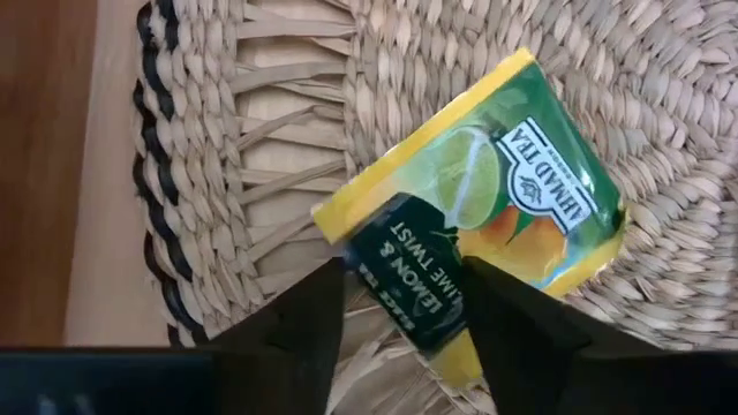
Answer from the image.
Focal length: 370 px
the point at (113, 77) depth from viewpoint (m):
0.11
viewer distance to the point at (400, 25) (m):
0.11
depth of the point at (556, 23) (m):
0.11
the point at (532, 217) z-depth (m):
0.10
